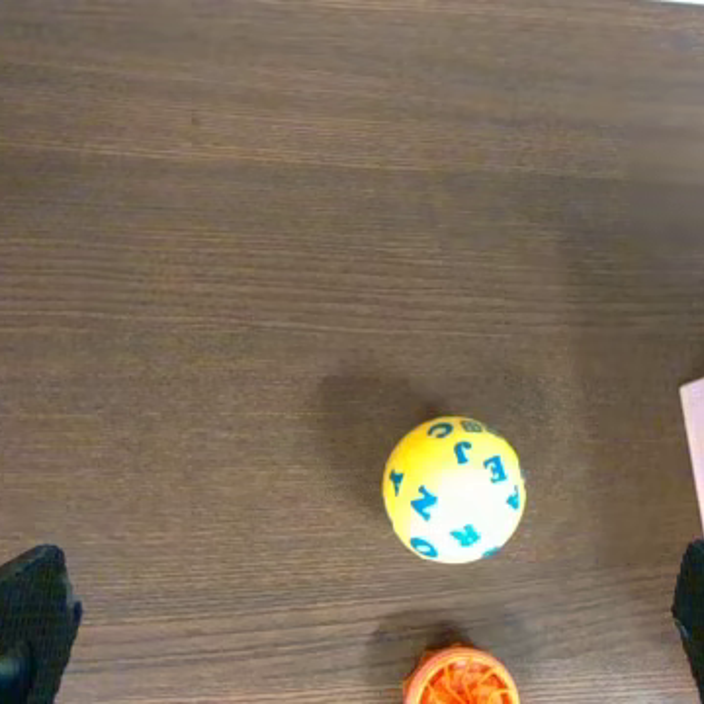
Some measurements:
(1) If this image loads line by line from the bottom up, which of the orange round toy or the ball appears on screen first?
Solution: The orange round toy
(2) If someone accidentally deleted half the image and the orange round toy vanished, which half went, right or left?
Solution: Right
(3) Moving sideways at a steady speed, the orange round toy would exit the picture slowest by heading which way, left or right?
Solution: Left
